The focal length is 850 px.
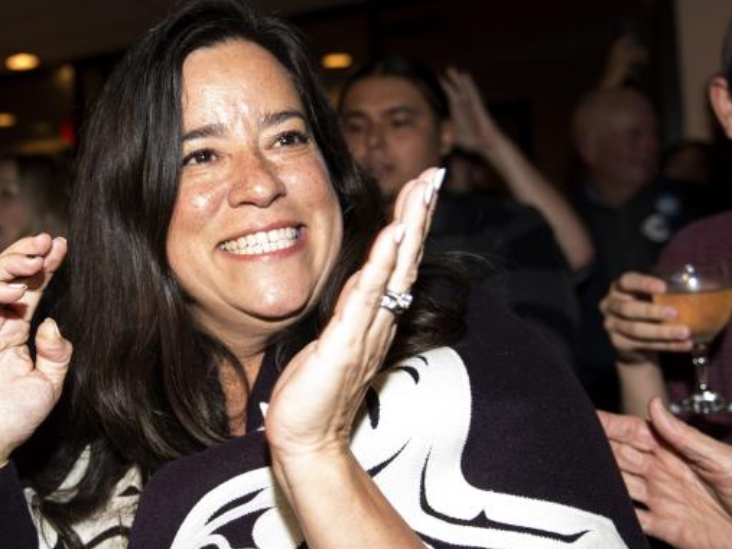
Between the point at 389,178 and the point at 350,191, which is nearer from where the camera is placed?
the point at 350,191

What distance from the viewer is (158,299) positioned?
1.55 m

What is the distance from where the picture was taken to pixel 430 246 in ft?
8.02

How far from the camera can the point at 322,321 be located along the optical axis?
5.19ft

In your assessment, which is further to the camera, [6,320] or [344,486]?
[6,320]

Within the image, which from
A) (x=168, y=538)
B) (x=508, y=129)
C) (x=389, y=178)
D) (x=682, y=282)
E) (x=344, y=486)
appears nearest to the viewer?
(x=344, y=486)

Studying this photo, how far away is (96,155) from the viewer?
62.4 inches

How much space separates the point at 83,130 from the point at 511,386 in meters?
0.99

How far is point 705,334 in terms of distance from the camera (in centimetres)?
185

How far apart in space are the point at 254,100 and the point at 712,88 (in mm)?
1152

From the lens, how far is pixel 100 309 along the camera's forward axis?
157 centimetres

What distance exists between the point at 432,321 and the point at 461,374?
0.14m

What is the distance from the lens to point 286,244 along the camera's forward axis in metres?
1.47

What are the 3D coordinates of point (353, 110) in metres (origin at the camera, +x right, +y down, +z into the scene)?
(-0.05, -0.58, 3.07)

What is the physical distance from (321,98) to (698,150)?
3.53 metres

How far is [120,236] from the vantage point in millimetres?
1553

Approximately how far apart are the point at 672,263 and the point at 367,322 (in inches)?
52.8

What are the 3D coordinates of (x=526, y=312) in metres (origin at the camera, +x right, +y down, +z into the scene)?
(0.47, 0.11, 2.66)

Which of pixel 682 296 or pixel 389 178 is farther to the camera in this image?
pixel 389 178

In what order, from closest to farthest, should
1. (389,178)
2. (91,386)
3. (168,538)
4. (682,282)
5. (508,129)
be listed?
(168,538) < (91,386) < (682,282) < (389,178) < (508,129)

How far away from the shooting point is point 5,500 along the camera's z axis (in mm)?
1207

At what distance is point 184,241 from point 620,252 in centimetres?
277

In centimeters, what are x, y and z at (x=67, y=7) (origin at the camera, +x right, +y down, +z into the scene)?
(-203, -182, 561)
